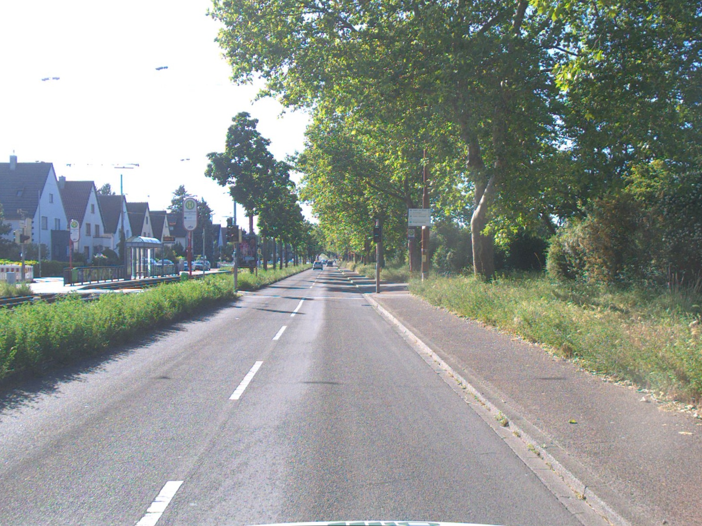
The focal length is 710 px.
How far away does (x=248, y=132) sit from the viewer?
155 ft

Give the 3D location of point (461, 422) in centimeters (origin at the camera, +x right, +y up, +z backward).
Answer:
(105, -144, -673)

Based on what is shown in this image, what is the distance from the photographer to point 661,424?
247 inches

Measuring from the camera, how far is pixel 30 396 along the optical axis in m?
8.02

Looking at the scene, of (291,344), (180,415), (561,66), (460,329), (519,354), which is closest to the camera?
(180,415)

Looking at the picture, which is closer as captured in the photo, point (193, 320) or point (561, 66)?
point (561, 66)

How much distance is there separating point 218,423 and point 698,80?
1376 cm

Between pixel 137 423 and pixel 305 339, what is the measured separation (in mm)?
7144

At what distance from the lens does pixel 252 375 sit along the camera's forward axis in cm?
944

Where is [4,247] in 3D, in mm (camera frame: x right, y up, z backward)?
(-32790, 1432, -66755)

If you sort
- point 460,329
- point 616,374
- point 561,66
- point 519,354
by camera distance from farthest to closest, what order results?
point 460,329 > point 519,354 > point 616,374 > point 561,66

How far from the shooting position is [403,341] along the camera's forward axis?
13.5 m

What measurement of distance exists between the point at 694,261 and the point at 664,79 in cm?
803

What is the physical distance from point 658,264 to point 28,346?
1903cm

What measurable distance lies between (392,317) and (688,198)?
960 cm

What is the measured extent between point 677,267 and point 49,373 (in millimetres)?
17983

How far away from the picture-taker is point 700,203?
67.5 ft

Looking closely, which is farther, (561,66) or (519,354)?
(519,354)

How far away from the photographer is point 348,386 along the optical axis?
858 cm

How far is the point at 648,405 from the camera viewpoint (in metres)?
7.00

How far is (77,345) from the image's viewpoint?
10680 millimetres

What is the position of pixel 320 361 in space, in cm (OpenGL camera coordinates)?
(-47, -143, -1075)

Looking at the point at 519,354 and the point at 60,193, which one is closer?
the point at 519,354
